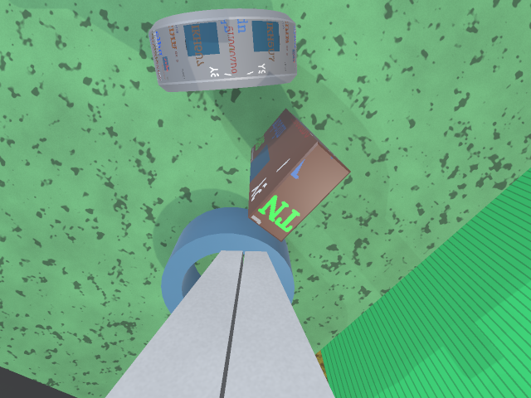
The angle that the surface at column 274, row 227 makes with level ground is 0 degrees.
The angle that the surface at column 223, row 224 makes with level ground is 90 degrees.
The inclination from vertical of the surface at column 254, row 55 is 68 degrees.
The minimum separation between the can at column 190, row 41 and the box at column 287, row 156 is 2.0 cm.
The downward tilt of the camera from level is 67 degrees.
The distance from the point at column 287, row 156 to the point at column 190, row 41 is 7.2 cm.
